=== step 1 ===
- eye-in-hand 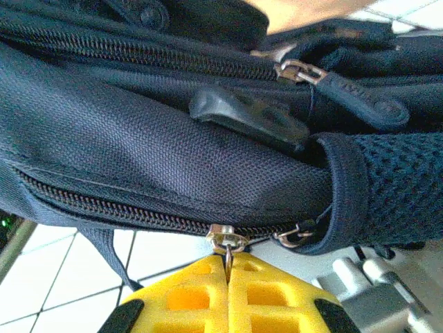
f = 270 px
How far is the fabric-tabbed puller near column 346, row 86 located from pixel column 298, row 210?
56 millimetres
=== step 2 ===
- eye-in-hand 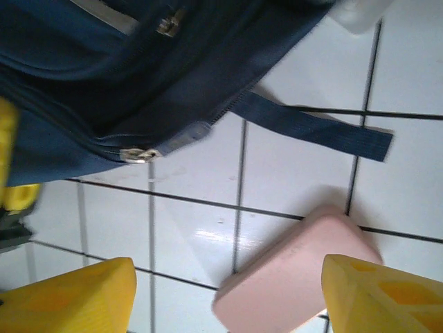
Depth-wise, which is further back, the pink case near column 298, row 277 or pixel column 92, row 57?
The pink case near column 298, row 277
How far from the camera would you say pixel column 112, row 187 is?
316 millimetres
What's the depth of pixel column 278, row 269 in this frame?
246 millimetres
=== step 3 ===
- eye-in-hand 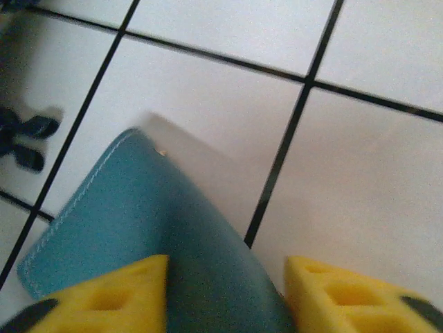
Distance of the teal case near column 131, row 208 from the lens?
113 millimetres
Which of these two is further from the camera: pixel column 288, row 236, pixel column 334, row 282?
Pixel column 288, row 236
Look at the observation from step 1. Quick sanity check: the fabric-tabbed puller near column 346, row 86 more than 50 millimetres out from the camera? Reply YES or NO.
YES
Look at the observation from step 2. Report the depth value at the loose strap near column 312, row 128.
236 millimetres
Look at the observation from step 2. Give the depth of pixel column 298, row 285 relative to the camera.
243 millimetres
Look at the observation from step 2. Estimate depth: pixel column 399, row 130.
218 millimetres
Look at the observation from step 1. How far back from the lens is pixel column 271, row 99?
109 millimetres
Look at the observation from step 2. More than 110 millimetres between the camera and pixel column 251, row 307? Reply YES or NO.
YES
